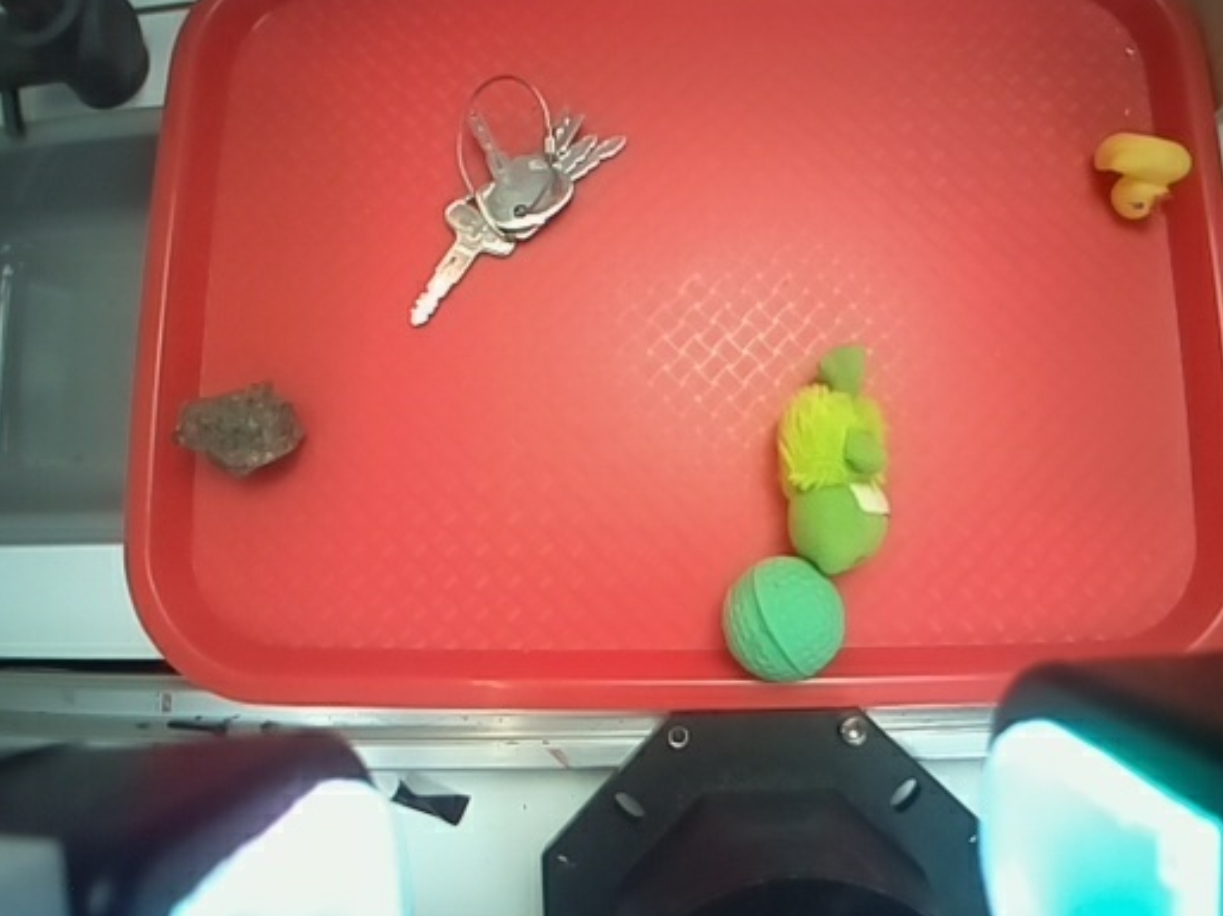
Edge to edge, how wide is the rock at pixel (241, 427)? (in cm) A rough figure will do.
Around 4 centimeters, I'd say.
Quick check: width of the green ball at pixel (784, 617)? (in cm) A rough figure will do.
4 centimeters or so.
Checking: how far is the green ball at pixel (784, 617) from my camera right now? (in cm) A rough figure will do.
Roughly 24 centimeters from the viewpoint.
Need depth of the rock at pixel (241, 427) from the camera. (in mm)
The depth is 265 millimeters.
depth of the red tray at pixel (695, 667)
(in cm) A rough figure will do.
I'd say 26 centimeters.
